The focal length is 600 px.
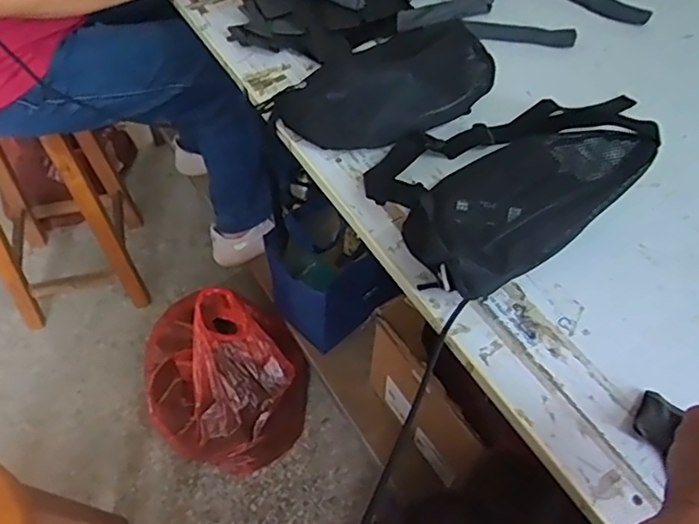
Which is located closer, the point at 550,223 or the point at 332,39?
the point at 550,223

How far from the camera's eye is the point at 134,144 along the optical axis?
1.73 metres

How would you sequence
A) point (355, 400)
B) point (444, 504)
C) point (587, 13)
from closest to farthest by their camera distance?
point (444, 504) < point (587, 13) < point (355, 400)

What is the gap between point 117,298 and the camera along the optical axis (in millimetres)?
1475

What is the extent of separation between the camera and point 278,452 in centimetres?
125.8

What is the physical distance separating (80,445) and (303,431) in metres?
0.47

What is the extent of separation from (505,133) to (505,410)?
1.090 ft

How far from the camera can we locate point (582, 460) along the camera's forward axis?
509mm

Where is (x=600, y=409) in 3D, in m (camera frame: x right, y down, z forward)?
(0.222, 0.131, 0.536)

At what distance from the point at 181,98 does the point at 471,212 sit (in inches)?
27.28

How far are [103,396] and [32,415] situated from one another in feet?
0.47

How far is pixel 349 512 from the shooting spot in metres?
1.20

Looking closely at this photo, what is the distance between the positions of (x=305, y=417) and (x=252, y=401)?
0.19 m

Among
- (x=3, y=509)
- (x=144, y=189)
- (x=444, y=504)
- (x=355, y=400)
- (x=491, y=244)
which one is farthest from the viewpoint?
(x=144, y=189)

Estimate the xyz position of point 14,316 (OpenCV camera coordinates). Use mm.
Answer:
(-812, 132, 1454)

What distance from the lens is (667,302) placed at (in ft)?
2.00

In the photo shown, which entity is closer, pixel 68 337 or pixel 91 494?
pixel 91 494

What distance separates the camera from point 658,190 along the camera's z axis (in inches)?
27.13

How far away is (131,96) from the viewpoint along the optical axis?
0.93 m

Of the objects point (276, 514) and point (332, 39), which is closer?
point (332, 39)

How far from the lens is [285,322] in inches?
50.82

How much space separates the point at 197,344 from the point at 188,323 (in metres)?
0.06

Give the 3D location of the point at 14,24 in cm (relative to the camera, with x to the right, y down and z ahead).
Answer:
(-43.9, -31.2, 78.7)
